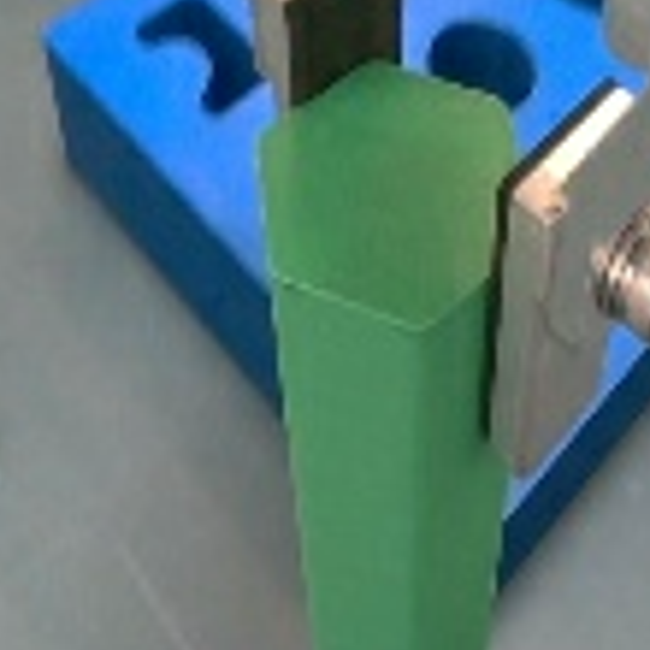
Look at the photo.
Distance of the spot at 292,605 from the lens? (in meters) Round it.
The depth is 0.31 meters.
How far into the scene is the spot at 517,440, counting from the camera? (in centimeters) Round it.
The camera is 12 centimeters from the spot at 517,440.
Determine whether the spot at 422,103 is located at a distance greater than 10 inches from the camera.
Nope.
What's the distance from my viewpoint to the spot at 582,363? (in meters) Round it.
0.12 meters, roughly.
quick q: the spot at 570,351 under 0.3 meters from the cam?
Yep.
